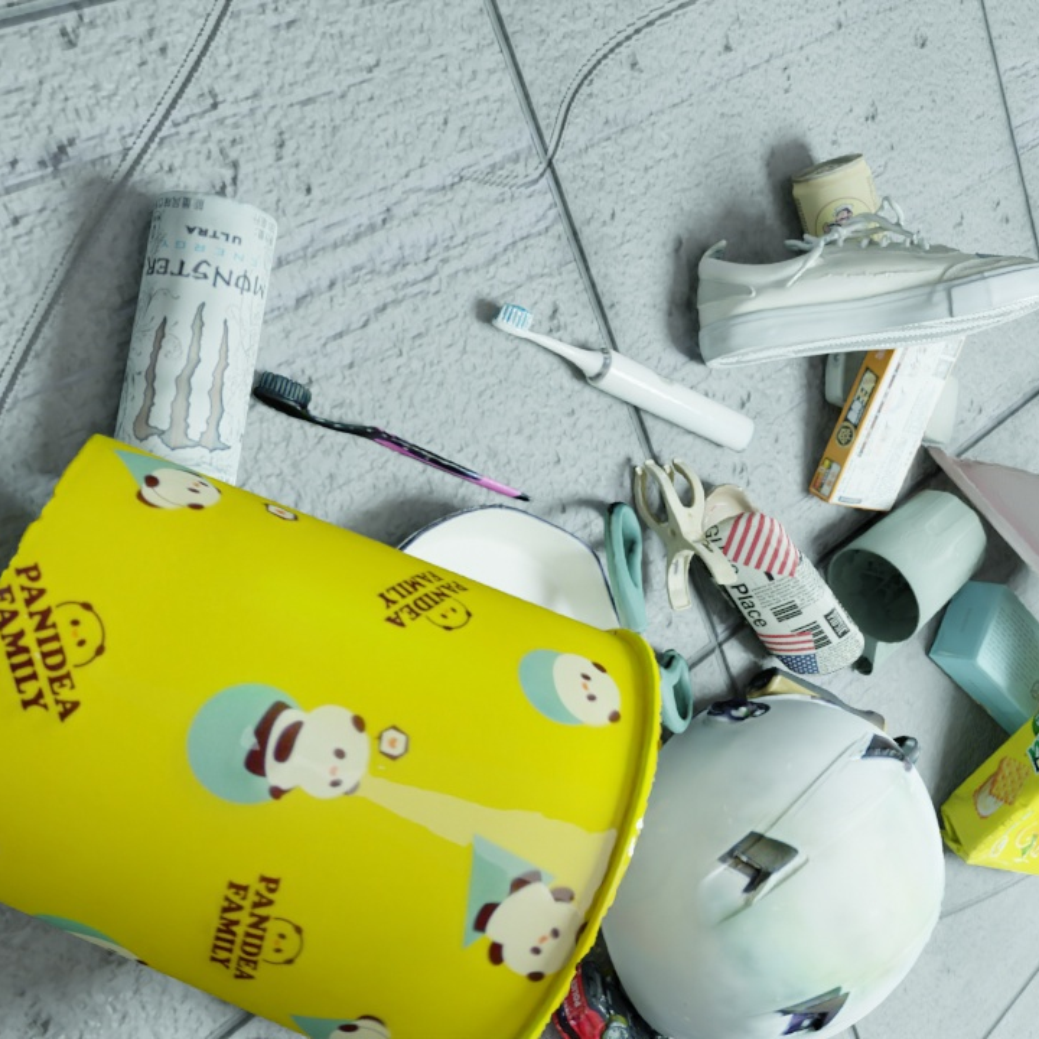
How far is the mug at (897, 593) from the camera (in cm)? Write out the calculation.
Edges: (957, 495), (859, 672)
Real size parallel to the image plane ≈ 15.8 cm
Size in pixels = √((957 − 859)² + (672 − 495)²) = 202 px
Focal length ≈ 1320 px
Depth = focal length × real size / size in pixels = 1320 × 15.8 / 202 = 103.2 cm
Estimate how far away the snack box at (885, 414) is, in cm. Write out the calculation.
Edges: (914, 345), (847, 507)
Real size parallel to the image plane ≈ 13.1 cm
Size in pixels = √((914 − 847)² + (507 − 345)²) = 175 px
Depth = focal length × real size / size in pixels = 1320 × 13.1 / 175 = 98.8 cm
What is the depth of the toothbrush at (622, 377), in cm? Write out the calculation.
Edges: (496, 314), (750, 442)
Real size parallel to the image plane ≈ 18.4 cm
Size in pixels = √((750 − 496)² + (442 − 314)²) = 284 px
Depth = focal length × real size / size in pixels = 1320 × 18.4 / 284 = 85.5 cm
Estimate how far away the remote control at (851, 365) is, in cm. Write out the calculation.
Edges: (822, 378), (957, 414)
Real size parallel to the image plane ≈ 11.0 cm
Size in pixels = √((957 − 822)² + (414 − 378)²) = 140 px
Depth = focal length × real size / size in pixels = 1320 × 11.0 / 140 = 103.7 cm
